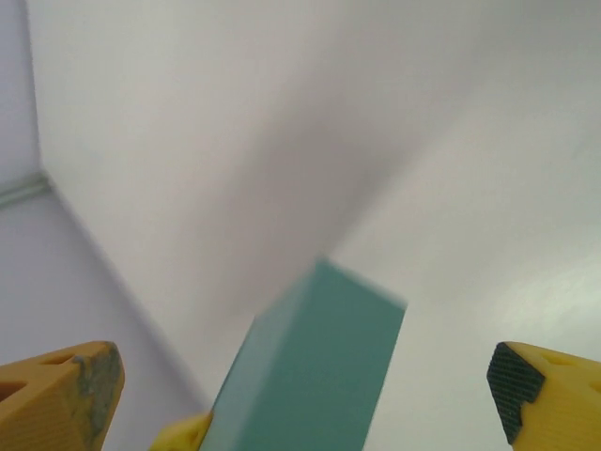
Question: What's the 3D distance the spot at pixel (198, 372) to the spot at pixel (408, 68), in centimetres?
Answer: 64.4 cm

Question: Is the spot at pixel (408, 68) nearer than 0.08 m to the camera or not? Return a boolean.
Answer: false

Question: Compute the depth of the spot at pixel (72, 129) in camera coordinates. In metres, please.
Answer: 0.517 m

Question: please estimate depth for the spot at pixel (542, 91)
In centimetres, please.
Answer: 15.3 cm

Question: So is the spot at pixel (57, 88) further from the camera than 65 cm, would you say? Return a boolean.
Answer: false

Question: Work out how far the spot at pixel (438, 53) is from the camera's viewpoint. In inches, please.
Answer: 6.8 in

